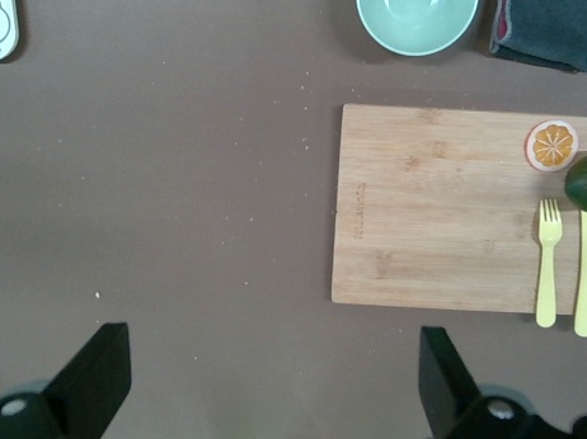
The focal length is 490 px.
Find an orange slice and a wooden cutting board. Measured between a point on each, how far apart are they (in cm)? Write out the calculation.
Orange slice: pixel (552, 145), depth ≈ 53.8 cm
Wooden cutting board: pixel (449, 208), depth ≈ 56.0 cm
Difference across the image ≈ 12.9 cm
Depth difference = 56.0 - 53.8 = 2.2 cm
Straight-line distance = √(difference across the image² + depth difference²) = √(12.9² + 2.2²) = 13.1 cm
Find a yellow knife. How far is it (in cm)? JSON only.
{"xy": [586, 272], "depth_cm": 56.7}
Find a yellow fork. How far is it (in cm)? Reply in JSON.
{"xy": [549, 262], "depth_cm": 56.7}
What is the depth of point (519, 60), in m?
0.537
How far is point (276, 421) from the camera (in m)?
0.640
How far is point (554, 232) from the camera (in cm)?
55.1
